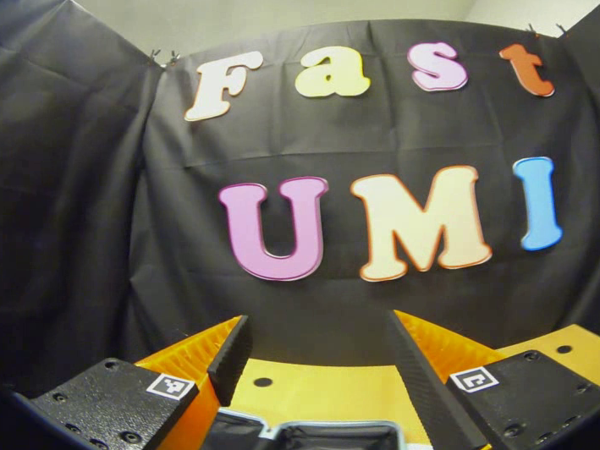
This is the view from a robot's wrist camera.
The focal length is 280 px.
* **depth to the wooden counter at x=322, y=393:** 56.2 centimeters
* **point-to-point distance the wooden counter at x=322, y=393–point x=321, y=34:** 115.5 centimeters
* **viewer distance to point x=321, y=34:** 63.7 centimeters
